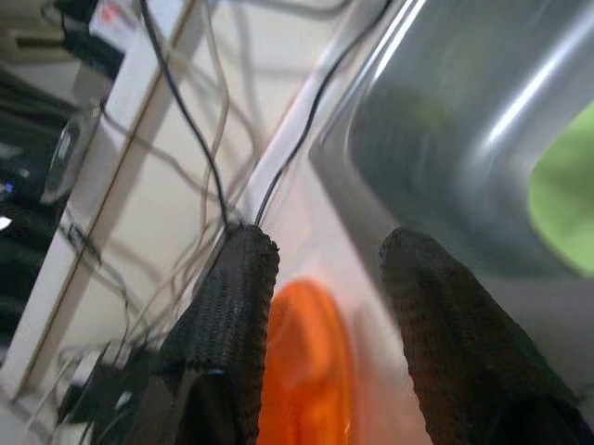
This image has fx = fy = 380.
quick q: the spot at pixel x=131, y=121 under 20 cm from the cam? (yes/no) No.
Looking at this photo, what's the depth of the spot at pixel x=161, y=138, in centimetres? 49.1
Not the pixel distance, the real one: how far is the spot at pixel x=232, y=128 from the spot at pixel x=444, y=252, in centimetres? 45.4
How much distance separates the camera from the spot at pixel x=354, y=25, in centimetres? 45.4
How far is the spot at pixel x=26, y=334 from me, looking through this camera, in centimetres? 59.5
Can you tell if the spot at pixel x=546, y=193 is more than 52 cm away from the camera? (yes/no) No.
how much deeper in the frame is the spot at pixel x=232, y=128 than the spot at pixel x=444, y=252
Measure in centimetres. 41.4
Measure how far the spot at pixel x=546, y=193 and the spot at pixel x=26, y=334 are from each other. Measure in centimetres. 73.8
